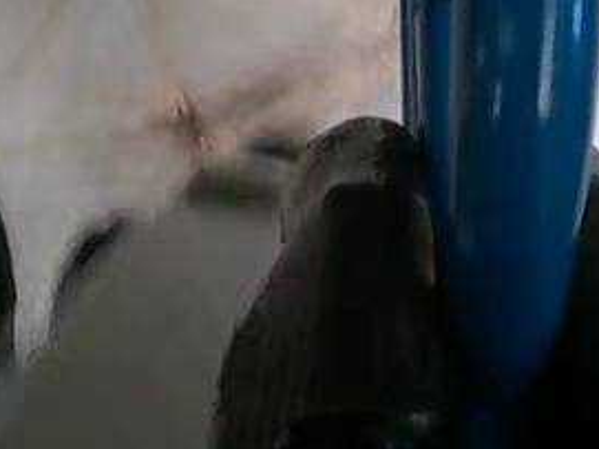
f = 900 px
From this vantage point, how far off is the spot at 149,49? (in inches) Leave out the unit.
24.0
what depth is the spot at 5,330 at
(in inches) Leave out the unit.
24.2
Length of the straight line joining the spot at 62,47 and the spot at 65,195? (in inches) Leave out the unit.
4.0
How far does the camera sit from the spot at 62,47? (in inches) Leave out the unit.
24.1
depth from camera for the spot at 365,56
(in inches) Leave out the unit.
23.7
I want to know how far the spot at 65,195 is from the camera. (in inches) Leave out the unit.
24.5
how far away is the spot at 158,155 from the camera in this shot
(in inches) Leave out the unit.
24.2
